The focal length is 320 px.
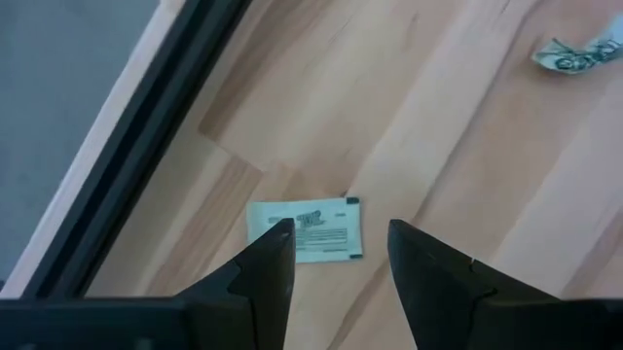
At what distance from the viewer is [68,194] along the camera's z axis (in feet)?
0.539

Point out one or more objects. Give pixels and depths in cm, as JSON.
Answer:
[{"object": "dark metal rail", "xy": [146, 146], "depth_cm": 15.8}, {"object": "single packet", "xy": [304, 230], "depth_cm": 17.3}]

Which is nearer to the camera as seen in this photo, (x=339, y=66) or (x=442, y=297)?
(x=442, y=297)

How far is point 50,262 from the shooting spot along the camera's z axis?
16.1 centimetres

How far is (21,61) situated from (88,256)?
113mm

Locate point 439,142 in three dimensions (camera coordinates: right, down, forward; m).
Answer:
(0.068, -0.019, 0.170)

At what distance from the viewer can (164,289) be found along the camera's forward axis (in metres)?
0.179

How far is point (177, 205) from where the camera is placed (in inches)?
6.90

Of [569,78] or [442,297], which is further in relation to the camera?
[569,78]

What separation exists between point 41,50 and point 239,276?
19.1 centimetres

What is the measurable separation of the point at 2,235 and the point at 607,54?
1.101ft

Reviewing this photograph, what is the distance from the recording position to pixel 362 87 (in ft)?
0.552

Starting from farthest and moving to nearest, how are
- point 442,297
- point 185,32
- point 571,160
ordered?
point 571,160 → point 185,32 → point 442,297

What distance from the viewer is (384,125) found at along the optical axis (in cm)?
17.0

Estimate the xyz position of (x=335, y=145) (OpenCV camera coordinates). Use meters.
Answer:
(0.011, -0.018, 0.171)

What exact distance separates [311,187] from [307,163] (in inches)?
0.51

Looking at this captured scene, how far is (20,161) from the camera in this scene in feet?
0.561

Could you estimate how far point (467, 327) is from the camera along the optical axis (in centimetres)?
6.1
